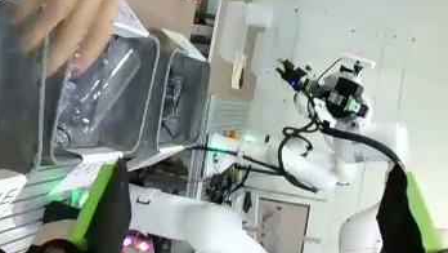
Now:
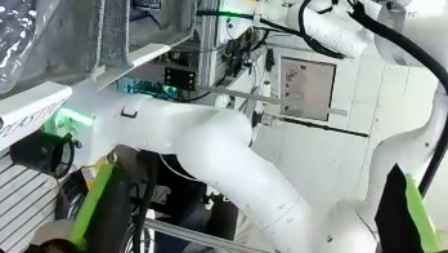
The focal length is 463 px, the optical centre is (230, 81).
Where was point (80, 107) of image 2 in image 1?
hidden
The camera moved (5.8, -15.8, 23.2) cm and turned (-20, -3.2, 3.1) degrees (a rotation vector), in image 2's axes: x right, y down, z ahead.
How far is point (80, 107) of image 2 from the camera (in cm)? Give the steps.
In image 1: hidden, so can't triangulate
Depth ≈ 86.4 cm
